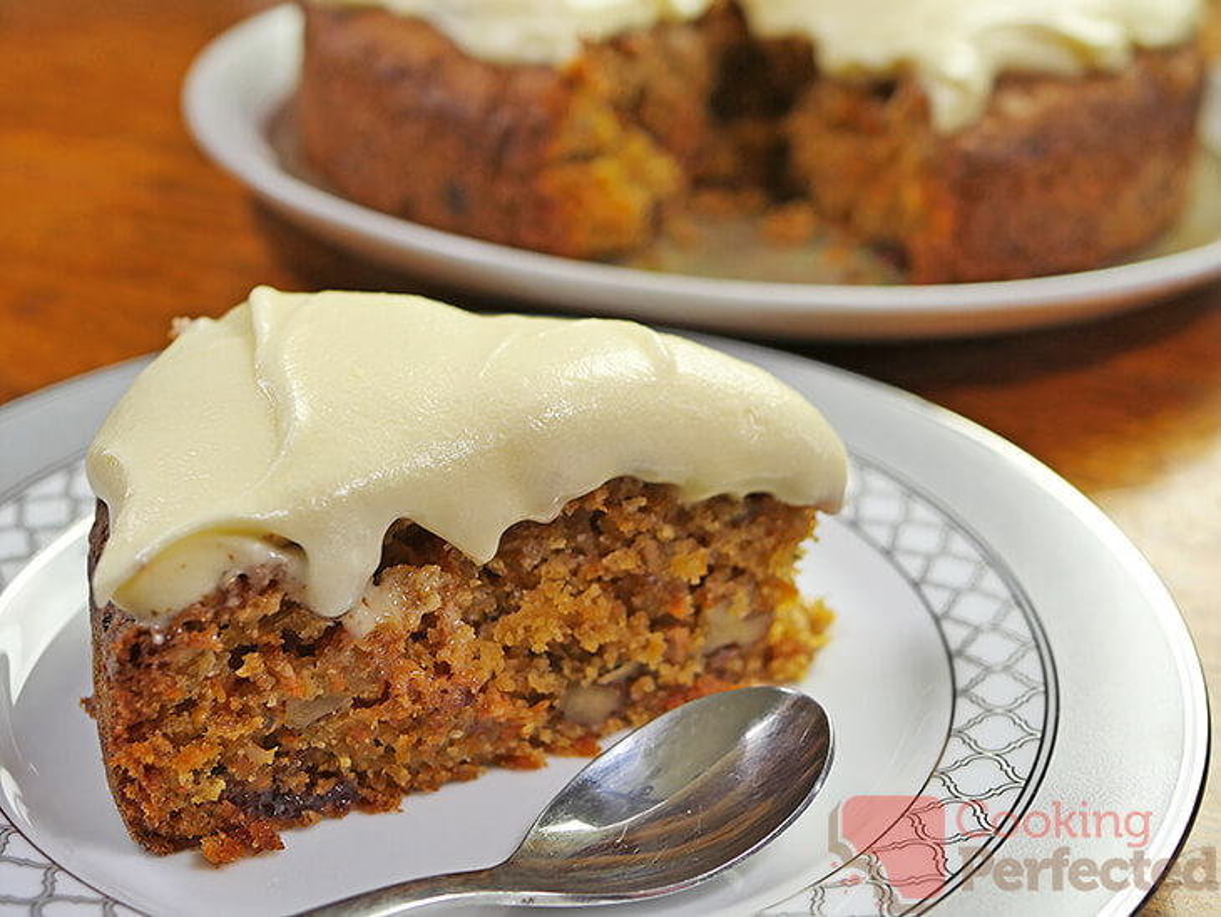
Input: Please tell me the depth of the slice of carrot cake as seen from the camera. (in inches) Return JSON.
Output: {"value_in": 11.6}
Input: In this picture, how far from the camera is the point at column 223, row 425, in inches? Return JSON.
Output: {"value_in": 11.3}
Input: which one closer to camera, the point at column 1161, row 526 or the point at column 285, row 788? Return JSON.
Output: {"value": "point at column 285, row 788"}
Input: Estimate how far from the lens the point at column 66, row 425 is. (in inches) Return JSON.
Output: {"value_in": 13.6}
